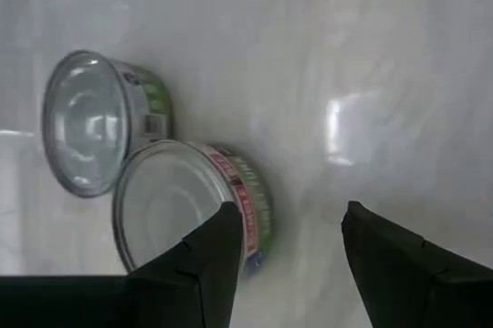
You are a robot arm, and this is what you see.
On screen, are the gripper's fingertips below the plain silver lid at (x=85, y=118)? Yes.
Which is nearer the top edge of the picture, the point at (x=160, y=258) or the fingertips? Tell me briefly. The fingertips are nearer the top of the picture than the point at (x=160, y=258).
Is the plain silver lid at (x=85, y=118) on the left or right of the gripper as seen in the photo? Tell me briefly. My answer: left.
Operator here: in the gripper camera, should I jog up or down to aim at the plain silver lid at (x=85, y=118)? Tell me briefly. That's a move up.
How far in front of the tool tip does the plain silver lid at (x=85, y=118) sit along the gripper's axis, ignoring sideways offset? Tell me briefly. 7.6 centimetres.
